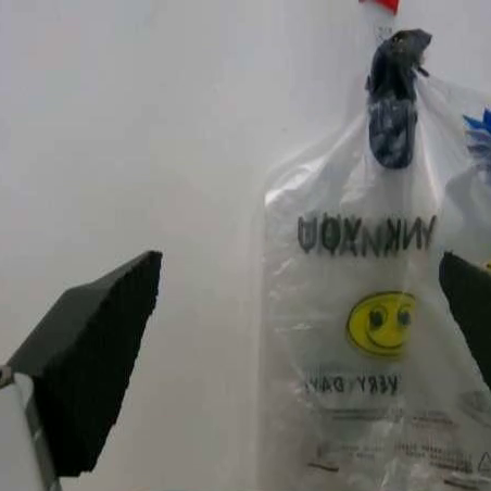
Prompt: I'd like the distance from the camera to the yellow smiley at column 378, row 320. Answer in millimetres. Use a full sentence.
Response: From the lens, the yellow smiley at column 378, row 320 is about 447 mm away.

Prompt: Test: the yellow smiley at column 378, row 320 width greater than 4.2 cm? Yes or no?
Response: yes

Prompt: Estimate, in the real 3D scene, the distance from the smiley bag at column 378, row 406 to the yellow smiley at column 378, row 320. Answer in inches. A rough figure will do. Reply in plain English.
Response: Straight-line distance, the smiley bag at column 378, row 406 to the yellow smiley at column 378, row 320: 3 in.

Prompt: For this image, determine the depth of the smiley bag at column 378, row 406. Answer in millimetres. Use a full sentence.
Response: The smiley bag at column 378, row 406 lies at roughly 442 mm from the camera.

